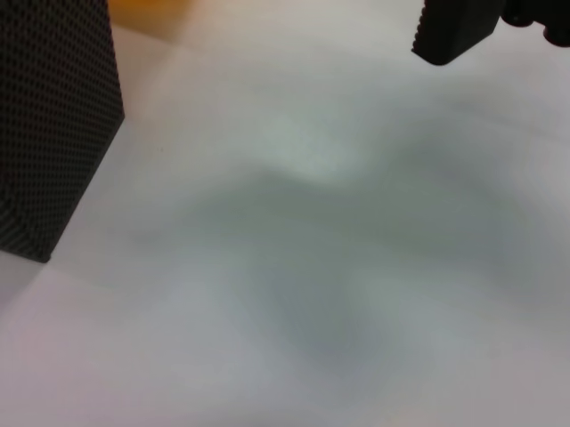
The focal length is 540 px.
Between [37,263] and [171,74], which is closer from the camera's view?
[37,263]

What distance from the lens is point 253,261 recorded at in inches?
8.14

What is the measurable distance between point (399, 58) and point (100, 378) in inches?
7.56

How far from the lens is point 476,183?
9.35 inches

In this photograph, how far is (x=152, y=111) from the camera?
0.749ft

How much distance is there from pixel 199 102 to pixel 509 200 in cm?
14.1

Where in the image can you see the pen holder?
(53,133)

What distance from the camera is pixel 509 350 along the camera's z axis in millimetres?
207

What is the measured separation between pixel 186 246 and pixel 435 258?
0.10 metres

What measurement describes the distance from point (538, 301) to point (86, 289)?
0.17 meters

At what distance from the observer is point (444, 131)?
0.25 m

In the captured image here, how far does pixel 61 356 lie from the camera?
18.2 centimetres

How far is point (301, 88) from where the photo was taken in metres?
0.24

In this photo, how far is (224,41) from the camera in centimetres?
25.0

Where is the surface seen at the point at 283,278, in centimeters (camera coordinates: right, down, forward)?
(0.2, 2.4, 20.5)

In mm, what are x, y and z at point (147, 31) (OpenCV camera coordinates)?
(-59, -83, 246)

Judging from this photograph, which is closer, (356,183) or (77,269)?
(77,269)

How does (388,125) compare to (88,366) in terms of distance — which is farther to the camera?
(388,125)
